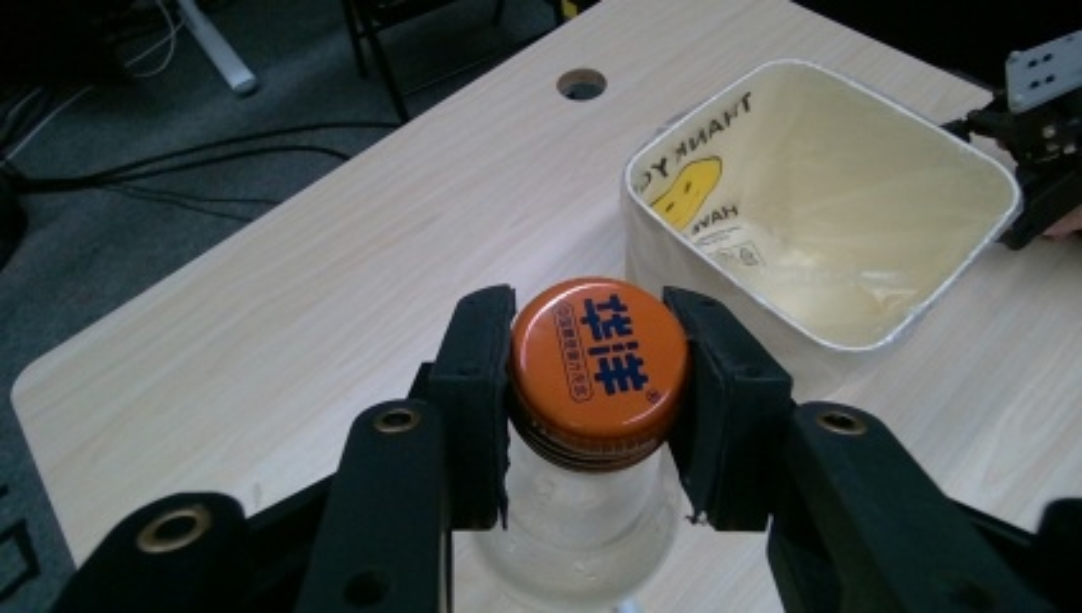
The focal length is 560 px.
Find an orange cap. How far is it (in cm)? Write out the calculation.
Location: (598, 343)
Endpoints: (599, 279), (599, 468)
Apparent span = 468 - 279 = 189 px
Actual span ~ 3.1 cm
Depth = focal length * actual span / apparent span = 560 * 3.1 / 189 = 9.2 cm
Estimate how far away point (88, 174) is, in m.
1.465
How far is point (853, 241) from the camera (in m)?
0.380
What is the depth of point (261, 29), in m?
1.737
